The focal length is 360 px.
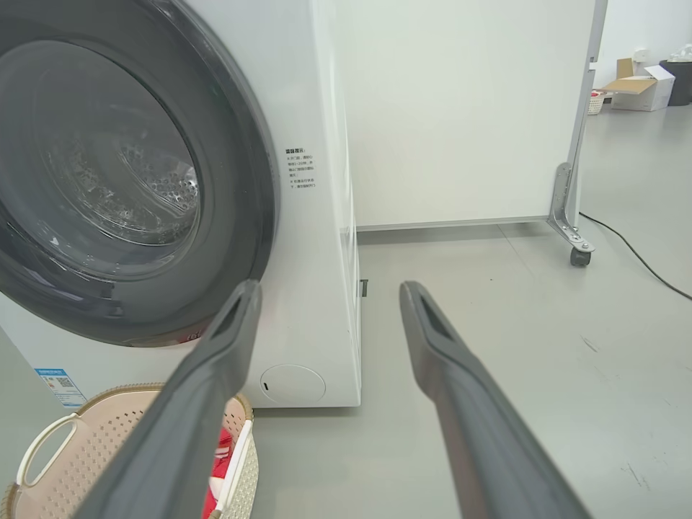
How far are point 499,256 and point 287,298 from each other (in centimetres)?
74.2

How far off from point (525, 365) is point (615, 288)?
1.181ft

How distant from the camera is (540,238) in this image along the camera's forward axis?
108.0cm

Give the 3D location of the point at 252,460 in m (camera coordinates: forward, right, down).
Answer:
(0.422, -0.118, 0.255)

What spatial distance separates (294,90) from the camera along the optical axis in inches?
13.86

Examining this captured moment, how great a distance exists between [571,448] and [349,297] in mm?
400

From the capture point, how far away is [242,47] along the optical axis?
335mm

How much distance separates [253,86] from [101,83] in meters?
0.172

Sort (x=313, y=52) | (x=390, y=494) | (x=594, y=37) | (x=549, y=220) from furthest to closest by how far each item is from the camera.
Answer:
(x=549, y=220)
(x=594, y=37)
(x=390, y=494)
(x=313, y=52)

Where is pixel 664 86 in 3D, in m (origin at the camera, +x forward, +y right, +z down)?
(2.193, 1.857, -1.009)

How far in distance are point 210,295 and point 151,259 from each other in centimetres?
12.3

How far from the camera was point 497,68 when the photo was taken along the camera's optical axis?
0.842 m

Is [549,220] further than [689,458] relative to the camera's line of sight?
Yes

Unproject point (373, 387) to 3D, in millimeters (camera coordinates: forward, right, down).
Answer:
(645, 51, 236)

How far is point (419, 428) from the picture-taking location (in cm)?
56.6

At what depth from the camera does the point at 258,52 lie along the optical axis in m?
0.337

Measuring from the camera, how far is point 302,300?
47.1cm

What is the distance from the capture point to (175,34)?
279 millimetres

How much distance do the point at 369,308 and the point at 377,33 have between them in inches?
24.08

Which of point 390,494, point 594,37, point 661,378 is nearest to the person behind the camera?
point 390,494

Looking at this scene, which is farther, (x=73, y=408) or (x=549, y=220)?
(x=549, y=220)

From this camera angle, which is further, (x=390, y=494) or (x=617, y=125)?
(x=617, y=125)

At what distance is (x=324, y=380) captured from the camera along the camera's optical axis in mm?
545
